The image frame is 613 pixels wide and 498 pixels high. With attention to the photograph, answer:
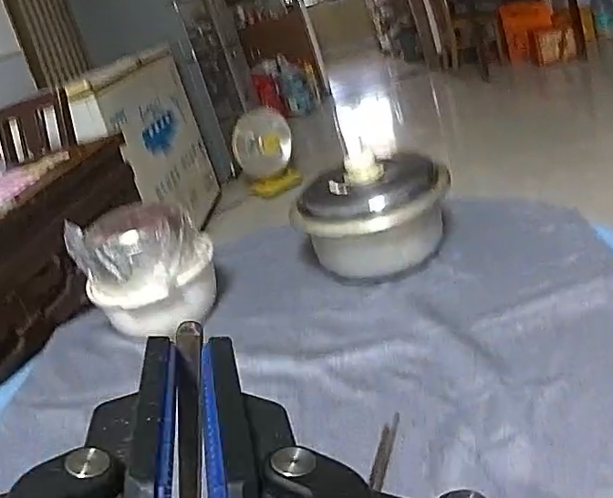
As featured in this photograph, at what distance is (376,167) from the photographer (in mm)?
718

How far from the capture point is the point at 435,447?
1.488ft

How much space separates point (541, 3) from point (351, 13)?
1860 mm

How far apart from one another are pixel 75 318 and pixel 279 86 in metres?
3.845

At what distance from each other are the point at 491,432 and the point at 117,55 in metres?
3.089

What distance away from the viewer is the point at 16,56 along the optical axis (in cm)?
236.2

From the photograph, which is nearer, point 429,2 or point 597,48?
point 597,48

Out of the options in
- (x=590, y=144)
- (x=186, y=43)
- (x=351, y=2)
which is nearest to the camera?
(x=590, y=144)

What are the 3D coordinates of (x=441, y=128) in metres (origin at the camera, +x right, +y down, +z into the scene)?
(0.803, -0.680, 3.166)

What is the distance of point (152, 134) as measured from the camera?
2.279 meters

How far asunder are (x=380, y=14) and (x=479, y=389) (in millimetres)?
4894

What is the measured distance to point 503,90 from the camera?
11.459ft

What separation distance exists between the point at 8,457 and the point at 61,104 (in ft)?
3.936

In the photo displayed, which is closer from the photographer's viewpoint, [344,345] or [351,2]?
[344,345]

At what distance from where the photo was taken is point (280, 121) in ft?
9.411

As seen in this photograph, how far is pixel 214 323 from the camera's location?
731 mm

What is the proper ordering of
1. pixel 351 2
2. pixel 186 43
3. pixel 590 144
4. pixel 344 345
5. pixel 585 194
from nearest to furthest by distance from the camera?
pixel 344 345
pixel 585 194
pixel 590 144
pixel 186 43
pixel 351 2

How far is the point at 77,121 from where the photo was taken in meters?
1.791

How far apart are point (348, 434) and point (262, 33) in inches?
178.17

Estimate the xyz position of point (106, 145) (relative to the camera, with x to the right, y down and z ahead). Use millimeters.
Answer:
(-407, -212, 1085)

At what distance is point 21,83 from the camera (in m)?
2.376

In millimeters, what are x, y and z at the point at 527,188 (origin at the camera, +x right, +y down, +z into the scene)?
(932, -231, 2205)

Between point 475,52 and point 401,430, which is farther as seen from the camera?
point 475,52
